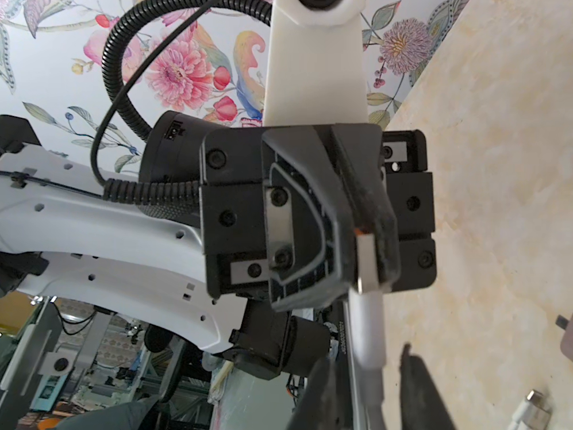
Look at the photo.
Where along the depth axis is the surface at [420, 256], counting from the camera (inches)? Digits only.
6.3

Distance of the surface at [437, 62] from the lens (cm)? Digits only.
52.2

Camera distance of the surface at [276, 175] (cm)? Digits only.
12.9

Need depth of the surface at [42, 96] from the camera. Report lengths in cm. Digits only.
70.5

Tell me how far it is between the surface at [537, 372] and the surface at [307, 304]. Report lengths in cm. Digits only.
21.1

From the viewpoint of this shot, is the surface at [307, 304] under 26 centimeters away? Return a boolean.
True

